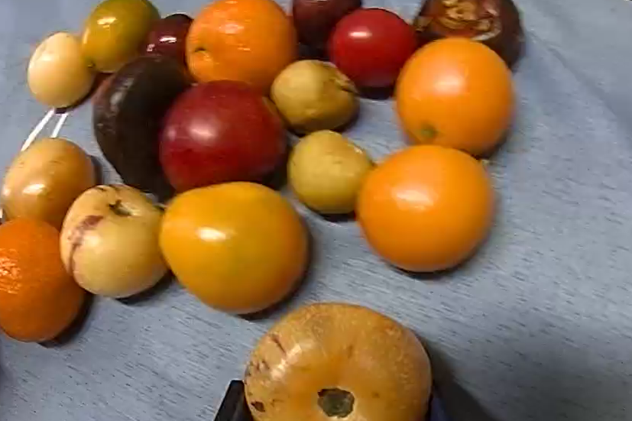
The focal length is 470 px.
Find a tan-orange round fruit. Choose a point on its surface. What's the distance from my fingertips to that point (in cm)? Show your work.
Where the fingertips would meet: at (345, 403), depth ≈ 12.9 cm
Tan-orange round fruit: at (426, 203), depth ≈ 11.7 cm
Forward = object depth − fingertip depth = 11.7 − 12.9 = -1.2 cm
Right of the fingertips ≈ 2.0 cm
Down from the fingertips ≈ -5.4 cm
Distance = √(forward² + right² + down²) = √((-1.2)² + 2.0² + (-5.4)²) = 5.9 cm
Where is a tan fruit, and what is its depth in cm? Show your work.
Position in the image: (328, 169)
Edge pixels: (310, 208), (342, 136)
Span in the image = √((342 − 310)² + (208 − 136)²) = 79 px
Actual span ≈ 2.4 cm
Distance = focal length × actual span / span in the image = 470 × 2.4 / 79 = 14.3 cm
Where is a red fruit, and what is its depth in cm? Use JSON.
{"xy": [371, 45], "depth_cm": 14.6}
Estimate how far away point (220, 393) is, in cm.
13.6
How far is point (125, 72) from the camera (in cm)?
14.0
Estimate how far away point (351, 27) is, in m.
0.147
